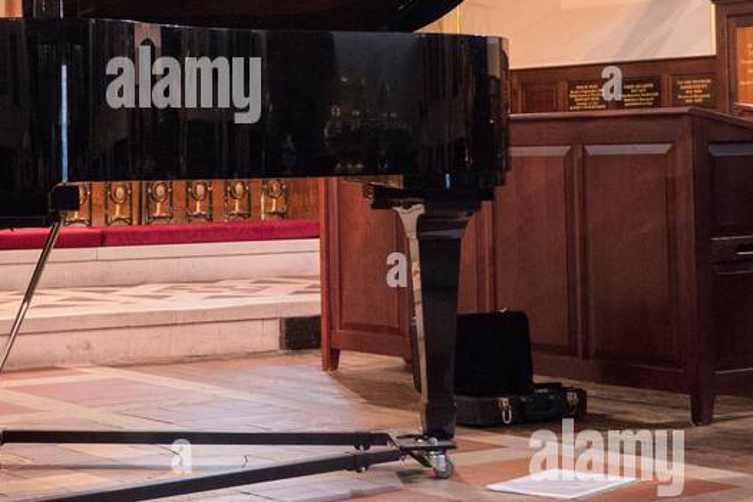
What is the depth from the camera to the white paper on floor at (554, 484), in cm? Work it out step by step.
Edges: (491, 484), (633, 484)
True size across the view: about 31.4 cm
Apparent size = 633 - 491 = 142 px
Focal length: about 1680 px
Depth = focal length * true size / apparent size = 1680 * 31.4 / 142 = 371.5 cm
